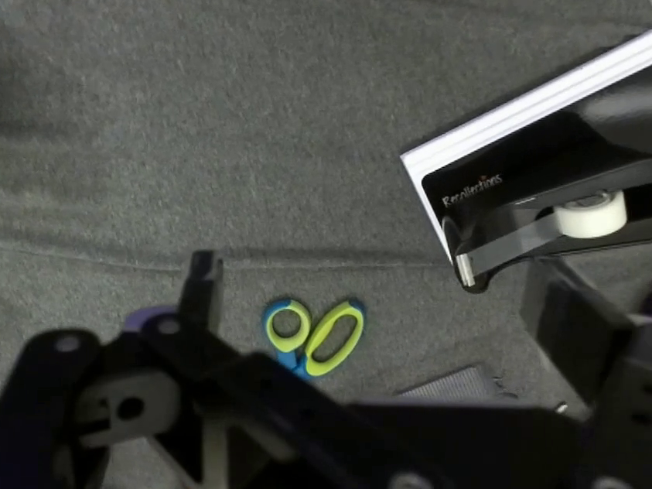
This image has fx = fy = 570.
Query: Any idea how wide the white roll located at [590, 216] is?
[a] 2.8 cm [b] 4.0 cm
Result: [a] 2.8 cm
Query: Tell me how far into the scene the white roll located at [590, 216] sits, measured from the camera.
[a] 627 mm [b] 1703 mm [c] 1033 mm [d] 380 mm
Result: [d] 380 mm
